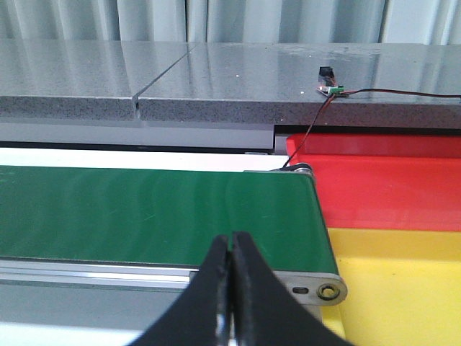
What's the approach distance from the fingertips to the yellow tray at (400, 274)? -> About 7.6 inches.
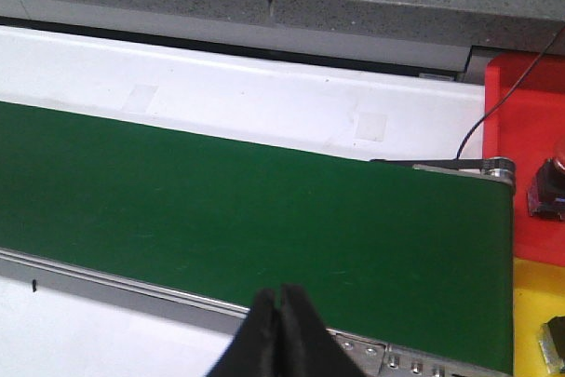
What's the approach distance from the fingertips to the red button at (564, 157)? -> About 10.1 inches.
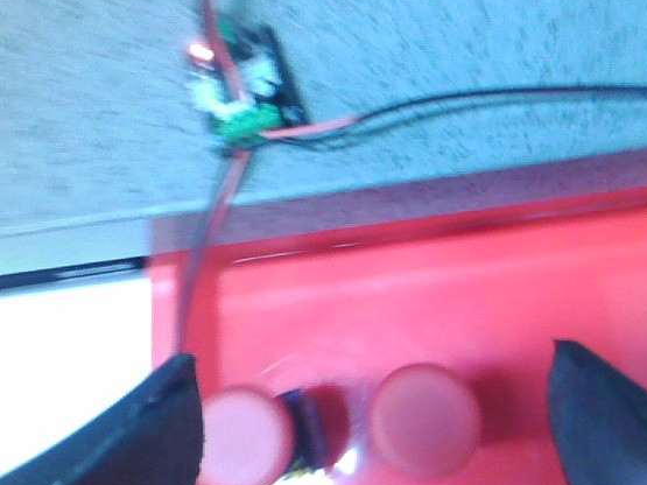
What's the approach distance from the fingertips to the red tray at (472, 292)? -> About 6.2 inches.
